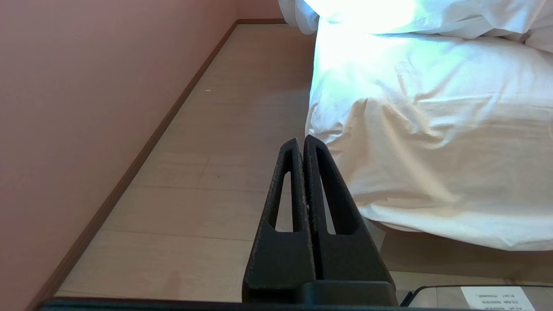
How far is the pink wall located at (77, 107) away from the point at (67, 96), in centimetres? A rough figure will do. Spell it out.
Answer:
four centimetres
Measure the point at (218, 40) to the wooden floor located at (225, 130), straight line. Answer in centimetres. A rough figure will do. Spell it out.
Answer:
one hundred four centimetres
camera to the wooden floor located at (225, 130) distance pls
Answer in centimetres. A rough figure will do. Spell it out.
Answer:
one hundred twenty-seven centimetres
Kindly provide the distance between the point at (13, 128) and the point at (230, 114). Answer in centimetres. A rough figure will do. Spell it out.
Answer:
eighty-four centimetres
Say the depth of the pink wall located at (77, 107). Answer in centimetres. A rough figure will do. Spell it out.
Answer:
eighty-one centimetres
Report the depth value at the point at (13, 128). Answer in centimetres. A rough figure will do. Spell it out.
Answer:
sixty-three centimetres
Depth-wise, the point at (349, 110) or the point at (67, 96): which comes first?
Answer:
the point at (349, 110)
